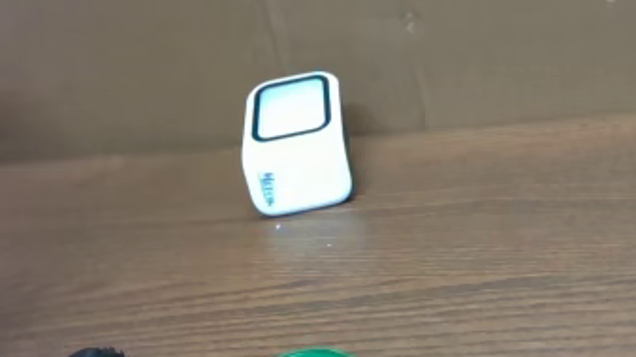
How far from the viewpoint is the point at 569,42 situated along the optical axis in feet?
1.811

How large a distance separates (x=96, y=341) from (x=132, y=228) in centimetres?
17.1

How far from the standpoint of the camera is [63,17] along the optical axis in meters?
0.756

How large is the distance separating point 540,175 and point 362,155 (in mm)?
195

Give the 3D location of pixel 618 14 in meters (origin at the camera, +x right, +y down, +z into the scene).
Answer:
(0.277, -0.153, 0.523)

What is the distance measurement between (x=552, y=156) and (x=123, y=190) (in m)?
0.457

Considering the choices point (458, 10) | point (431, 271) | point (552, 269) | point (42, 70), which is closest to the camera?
point (552, 269)

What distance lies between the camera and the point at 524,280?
389 mm

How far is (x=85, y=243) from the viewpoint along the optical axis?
61.2 cm

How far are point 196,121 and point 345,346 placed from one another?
0.443 m

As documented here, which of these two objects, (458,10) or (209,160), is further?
(209,160)

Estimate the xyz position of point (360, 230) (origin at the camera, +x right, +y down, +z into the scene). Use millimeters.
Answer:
(36, 42, 502)

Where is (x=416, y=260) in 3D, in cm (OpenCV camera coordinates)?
(7.3, 6.0, 44.2)

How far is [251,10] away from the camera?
2.165ft

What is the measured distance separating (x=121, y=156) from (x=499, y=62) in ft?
1.603

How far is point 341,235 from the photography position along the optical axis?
50.0 cm

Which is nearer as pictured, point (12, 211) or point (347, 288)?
point (347, 288)

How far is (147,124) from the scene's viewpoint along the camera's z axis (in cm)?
78.9

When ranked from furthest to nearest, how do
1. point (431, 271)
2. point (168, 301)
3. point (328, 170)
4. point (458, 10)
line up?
1. point (458, 10)
2. point (328, 170)
3. point (168, 301)
4. point (431, 271)

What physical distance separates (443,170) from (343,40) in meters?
0.182

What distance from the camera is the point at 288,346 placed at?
397 mm

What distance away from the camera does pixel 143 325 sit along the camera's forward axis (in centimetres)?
46.3

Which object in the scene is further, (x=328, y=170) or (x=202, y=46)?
(x=202, y=46)
